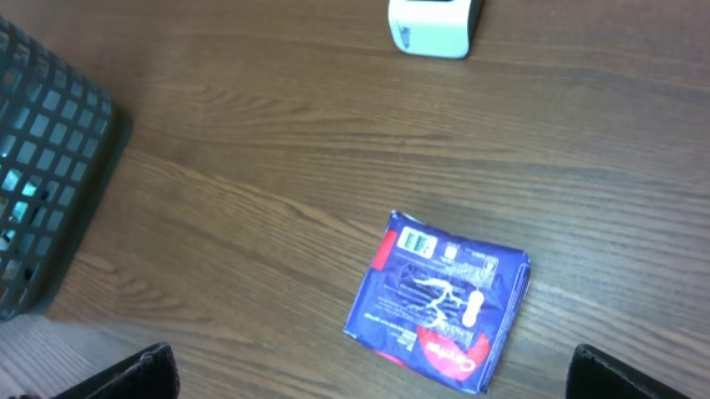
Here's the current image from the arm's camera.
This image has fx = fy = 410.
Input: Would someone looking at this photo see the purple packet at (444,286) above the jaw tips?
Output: yes
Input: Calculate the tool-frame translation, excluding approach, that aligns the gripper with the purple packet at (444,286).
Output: right by 0.060 metres, down by 0.119 metres
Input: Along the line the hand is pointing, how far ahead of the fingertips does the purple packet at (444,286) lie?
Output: ~0.209 metres
